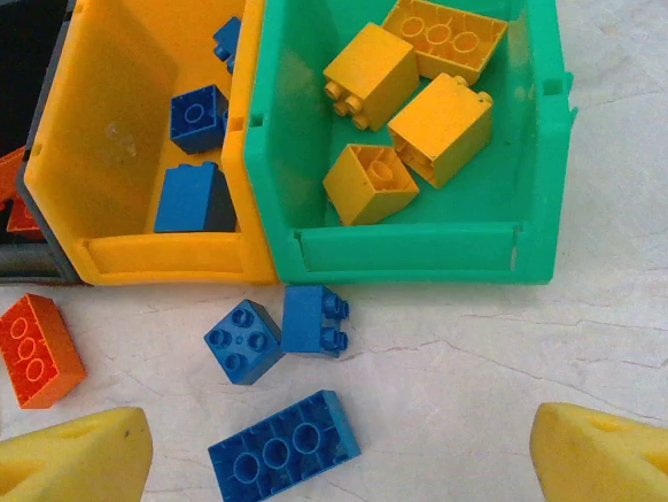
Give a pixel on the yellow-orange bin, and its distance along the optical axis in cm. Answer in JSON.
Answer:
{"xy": [119, 120], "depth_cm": 26.8}

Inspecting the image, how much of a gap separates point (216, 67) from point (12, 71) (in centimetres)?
15.7

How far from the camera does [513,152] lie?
222mm

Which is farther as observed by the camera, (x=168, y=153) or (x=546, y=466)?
(x=168, y=153)

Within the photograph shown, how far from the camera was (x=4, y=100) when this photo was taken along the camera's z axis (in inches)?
12.80

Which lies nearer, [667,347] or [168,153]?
[667,347]

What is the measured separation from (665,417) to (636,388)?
14mm

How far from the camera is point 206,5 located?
0.271 m

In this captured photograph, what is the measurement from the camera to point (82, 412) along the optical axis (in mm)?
266

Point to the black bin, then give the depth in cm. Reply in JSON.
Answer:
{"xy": [16, 51], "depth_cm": 32.0}

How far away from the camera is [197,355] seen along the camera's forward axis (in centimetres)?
25.4

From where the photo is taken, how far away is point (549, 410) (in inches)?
3.40

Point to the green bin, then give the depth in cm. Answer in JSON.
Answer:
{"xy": [406, 252], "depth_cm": 19.4}

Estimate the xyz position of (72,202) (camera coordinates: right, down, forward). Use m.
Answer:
(-0.138, -0.025, 0.236)

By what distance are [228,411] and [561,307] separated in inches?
6.84

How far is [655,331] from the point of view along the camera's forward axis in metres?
0.190

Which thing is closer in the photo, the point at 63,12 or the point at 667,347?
the point at 667,347

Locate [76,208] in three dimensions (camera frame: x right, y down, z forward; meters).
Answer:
(-0.137, -0.023, 0.238)

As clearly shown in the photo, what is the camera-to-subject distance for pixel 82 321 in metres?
0.287

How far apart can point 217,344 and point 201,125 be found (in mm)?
134
